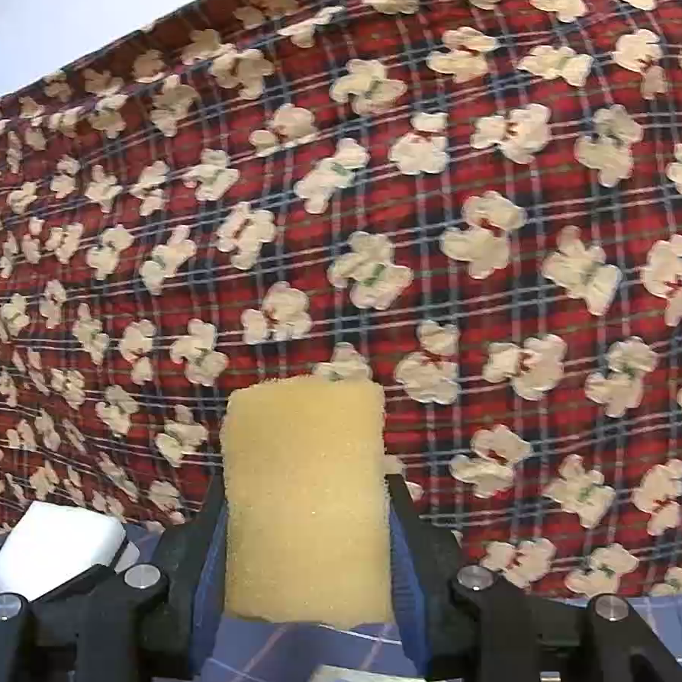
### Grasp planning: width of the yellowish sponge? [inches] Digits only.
1.5

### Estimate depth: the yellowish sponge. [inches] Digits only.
4.0

